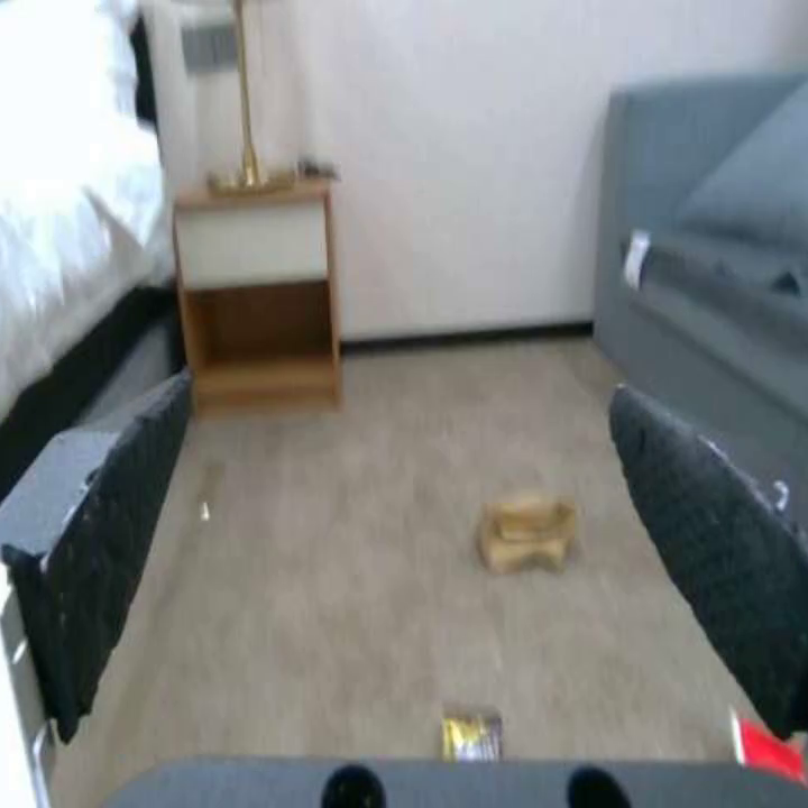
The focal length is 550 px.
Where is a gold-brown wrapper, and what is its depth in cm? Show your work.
Position in the image: (473, 732)
Edge pixels: (441, 734), (502, 734)
Size in pixels = 502 - 441 = 61 px
Actual size ≈ 7.7 cm
Distance from the camera = focal length · actual size / size in pixels = 550 · 7.7 / 61 = 69.4 cm
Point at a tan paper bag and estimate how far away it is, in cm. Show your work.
Position in the image: (526, 534)
Edge pixels: (476, 534), (575, 528)
Size in pixels = √((575 - 476)² + (534 - 528)²) = 99 px
Actual size ≈ 17.4 cm
Distance from the camera = focal length · actual size / size in pixels = 550 · 17.4 / 99 = 96.7 cm
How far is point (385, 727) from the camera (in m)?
0.72
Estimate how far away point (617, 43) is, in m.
1.56
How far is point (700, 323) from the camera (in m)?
1.14
